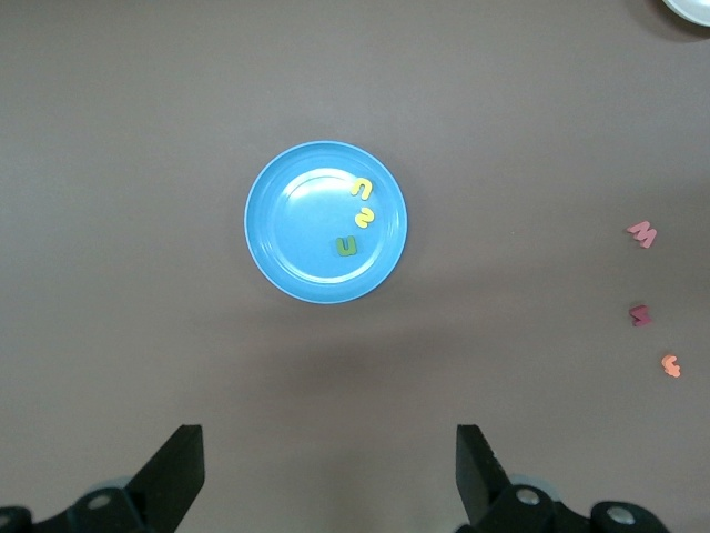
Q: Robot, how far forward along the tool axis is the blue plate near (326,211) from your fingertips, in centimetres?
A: 38.5 cm.
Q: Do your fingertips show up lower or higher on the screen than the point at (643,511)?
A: Higher.
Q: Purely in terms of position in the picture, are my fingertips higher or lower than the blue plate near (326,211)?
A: Lower.
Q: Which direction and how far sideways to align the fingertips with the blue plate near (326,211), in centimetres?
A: 3.0 cm left.
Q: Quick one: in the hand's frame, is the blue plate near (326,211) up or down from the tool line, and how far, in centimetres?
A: 10.4 cm up.
